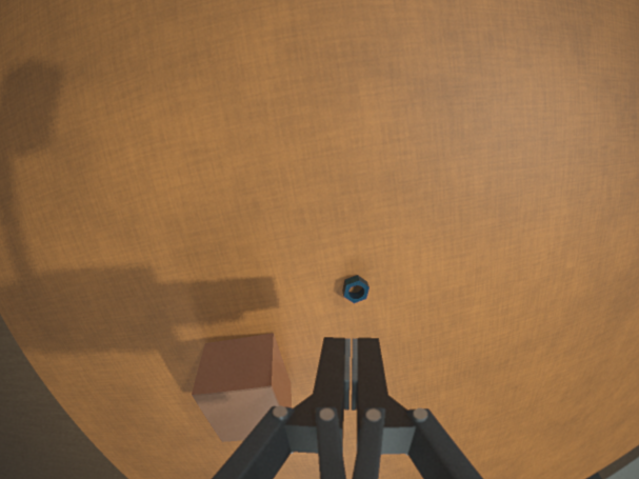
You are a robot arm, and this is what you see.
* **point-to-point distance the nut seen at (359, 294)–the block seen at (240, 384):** 80 mm
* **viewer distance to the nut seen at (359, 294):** 191 mm
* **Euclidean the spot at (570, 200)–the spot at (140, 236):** 254 mm
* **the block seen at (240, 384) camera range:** 165 mm
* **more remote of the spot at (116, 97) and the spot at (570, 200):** The spot at (570, 200)
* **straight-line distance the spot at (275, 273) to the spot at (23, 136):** 167 mm
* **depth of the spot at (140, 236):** 172 mm
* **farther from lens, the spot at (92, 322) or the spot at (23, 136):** The spot at (92, 322)
